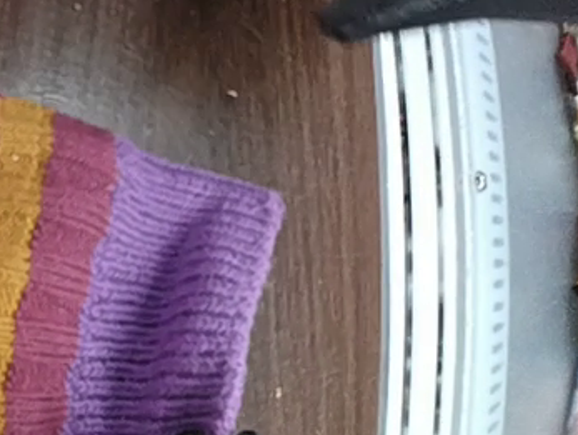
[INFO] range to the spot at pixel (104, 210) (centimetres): 10.1
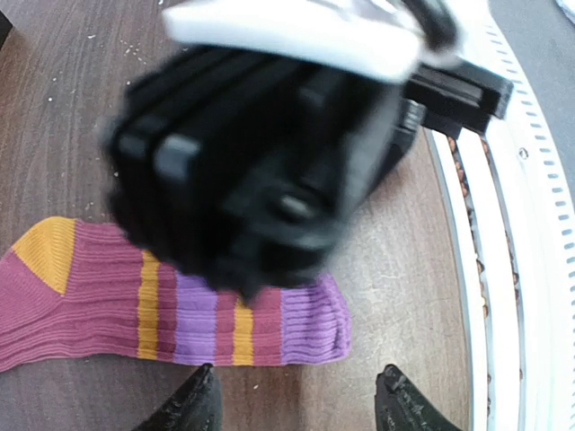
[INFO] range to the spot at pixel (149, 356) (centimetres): 14.1
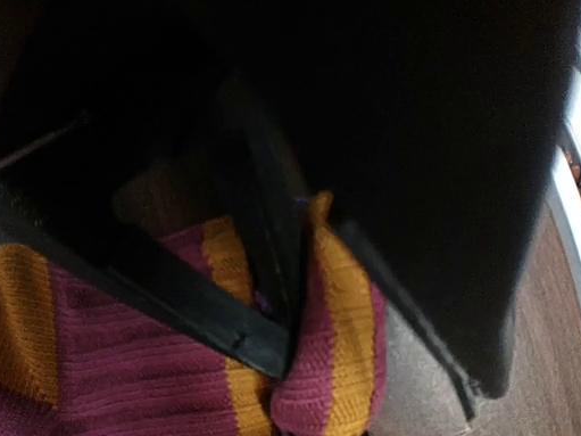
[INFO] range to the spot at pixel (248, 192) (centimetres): 9.0
